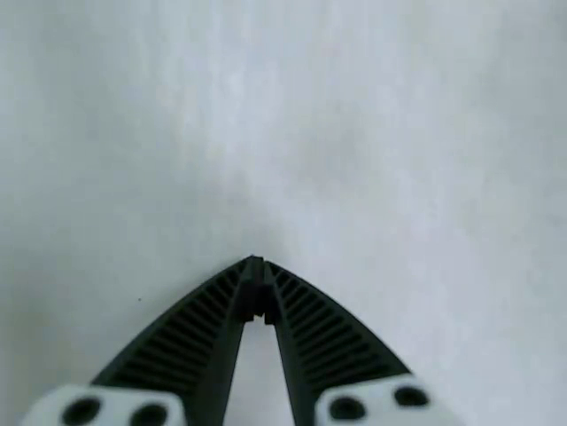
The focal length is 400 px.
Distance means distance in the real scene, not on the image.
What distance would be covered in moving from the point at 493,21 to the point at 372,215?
0.065 m

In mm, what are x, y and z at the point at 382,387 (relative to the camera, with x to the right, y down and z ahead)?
(19, 34, 78)

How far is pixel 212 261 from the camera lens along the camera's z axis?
0.429 feet

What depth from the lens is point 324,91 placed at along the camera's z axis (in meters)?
0.121

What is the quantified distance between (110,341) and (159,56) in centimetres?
9.6

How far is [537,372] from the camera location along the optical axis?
0.124m

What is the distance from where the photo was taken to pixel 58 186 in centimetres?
13.3

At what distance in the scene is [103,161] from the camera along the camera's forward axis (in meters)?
0.131

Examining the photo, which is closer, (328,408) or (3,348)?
(328,408)

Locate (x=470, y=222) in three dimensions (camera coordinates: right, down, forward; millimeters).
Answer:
(56, 3, 121)

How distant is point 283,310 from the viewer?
10.3cm

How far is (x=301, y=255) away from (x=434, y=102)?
61 millimetres

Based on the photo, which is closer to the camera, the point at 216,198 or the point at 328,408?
the point at 328,408

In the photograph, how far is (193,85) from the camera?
0.410 feet

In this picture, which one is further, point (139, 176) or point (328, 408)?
point (139, 176)

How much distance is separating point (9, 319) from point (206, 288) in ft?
0.271

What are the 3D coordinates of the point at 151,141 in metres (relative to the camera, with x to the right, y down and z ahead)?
(-0.042, -0.023, 0.128)

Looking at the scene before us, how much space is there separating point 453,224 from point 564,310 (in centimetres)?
4.2

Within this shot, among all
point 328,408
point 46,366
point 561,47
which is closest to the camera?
point 328,408

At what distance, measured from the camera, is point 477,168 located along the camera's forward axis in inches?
4.69

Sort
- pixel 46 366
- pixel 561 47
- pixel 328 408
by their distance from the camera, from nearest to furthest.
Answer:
1. pixel 328 408
2. pixel 561 47
3. pixel 46 366

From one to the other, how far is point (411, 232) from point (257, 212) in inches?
1.90

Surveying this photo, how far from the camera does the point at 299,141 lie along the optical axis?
0.405 feet
